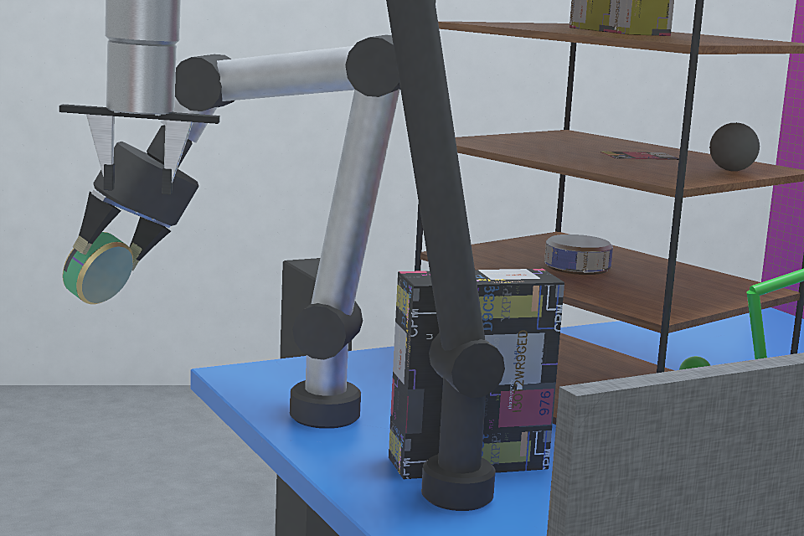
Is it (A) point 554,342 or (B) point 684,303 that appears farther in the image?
(B) point 684,303

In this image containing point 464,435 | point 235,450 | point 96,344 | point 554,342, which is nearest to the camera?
point 464,435

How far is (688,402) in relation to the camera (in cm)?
86.3

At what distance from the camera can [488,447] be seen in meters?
1.285

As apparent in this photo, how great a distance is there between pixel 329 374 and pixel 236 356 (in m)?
2.879

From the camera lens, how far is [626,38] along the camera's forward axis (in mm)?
1309

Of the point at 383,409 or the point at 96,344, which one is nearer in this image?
the point at 383,409

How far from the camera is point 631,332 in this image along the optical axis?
6.059 ft

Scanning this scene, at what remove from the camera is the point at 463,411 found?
118.7cm

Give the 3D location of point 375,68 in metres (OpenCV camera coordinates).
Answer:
(-0.028, -0.213, 1.290)

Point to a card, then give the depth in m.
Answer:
[640, 155], 1.508 m

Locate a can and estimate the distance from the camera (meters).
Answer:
(98,270), 1.434 meters

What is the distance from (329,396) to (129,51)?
540 millimetres

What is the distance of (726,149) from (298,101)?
2777 mm

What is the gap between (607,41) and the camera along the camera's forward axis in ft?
4.326

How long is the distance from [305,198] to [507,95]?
0.774 metres

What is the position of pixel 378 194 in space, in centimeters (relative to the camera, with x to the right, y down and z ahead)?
(-7.9, -25.2, 415.9)

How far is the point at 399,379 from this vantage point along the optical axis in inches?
50.01

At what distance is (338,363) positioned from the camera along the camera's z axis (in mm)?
1397
